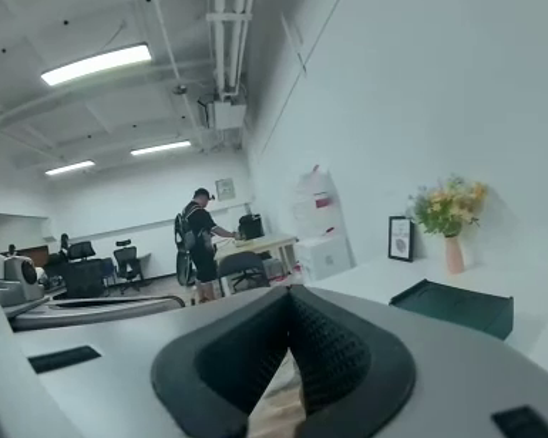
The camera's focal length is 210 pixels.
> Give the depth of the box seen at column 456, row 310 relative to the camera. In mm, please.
About 351 millimeters
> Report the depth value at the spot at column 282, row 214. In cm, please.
About 302.9 centimeters
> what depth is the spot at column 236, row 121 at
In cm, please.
About 354.4 centimeters
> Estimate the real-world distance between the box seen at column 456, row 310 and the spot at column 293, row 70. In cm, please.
About 190.3 centimeters
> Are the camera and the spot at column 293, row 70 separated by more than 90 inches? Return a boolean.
False
